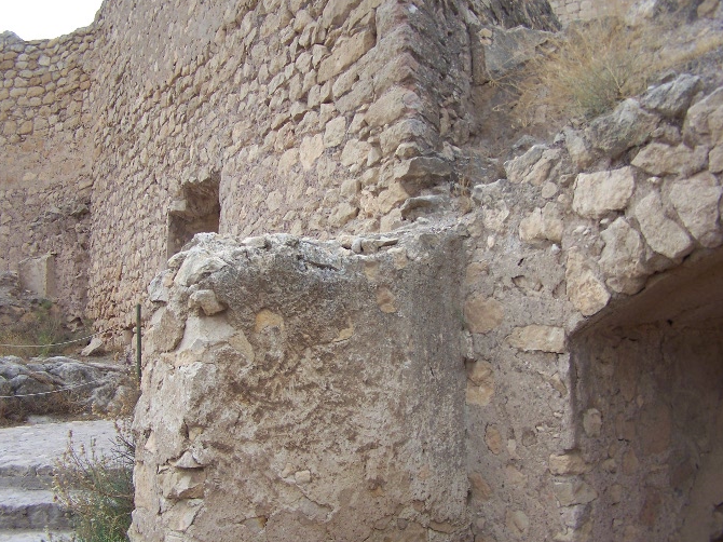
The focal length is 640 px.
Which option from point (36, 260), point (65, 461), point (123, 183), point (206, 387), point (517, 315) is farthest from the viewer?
point (36, 260)

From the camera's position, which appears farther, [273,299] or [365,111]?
[365,111]

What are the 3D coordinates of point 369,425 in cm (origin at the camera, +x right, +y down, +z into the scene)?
(3, 63, 257)

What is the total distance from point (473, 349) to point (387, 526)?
85 centimetres

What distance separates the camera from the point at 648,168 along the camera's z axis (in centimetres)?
231

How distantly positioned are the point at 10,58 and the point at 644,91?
11.6m

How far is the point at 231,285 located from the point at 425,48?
6.73 ft

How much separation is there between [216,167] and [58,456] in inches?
104

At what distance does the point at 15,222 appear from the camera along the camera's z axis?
10.7 m

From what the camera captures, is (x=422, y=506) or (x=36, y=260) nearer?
(x=422, y=506)

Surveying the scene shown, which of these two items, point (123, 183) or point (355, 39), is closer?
point (355, 39)

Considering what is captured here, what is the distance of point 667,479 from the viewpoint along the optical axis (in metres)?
3.01

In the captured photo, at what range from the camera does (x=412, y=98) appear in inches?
139

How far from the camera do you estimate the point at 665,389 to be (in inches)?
120

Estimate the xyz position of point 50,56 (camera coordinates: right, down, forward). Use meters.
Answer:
(-5.28, -3.63, 10.78)

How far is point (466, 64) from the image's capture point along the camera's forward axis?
4.04 m

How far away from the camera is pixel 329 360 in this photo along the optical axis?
253cm

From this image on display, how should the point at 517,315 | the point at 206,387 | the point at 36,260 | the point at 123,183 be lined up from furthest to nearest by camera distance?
the point at 36,260 > the point at 123,183 > the point at 517,315 > the point at 206,387

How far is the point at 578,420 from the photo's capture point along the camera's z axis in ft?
8.32

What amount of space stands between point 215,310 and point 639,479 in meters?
2.01

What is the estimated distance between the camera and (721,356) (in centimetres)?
358

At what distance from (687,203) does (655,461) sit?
4.51ft

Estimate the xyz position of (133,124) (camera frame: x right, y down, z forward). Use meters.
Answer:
(-2.81, -1.80, 7.81)
